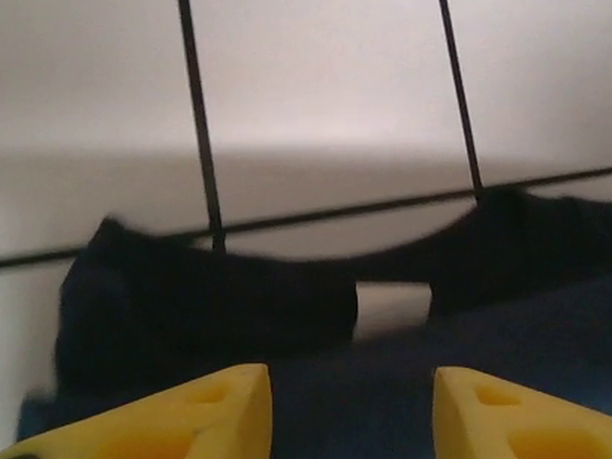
can u tell if the navy cloth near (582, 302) is left or right of gripper
right
Does the hand's line of travel pass the white tag at a distance of 23 mm or less? True or false?
false
Given the gripper's current pointing direction, how far ahead of the fingertips is the white tag in mm? A rough figure will do. Just the number.
86
Going 140 mm along the direction the fingers point: short of the navy cloth still? True or false?
false
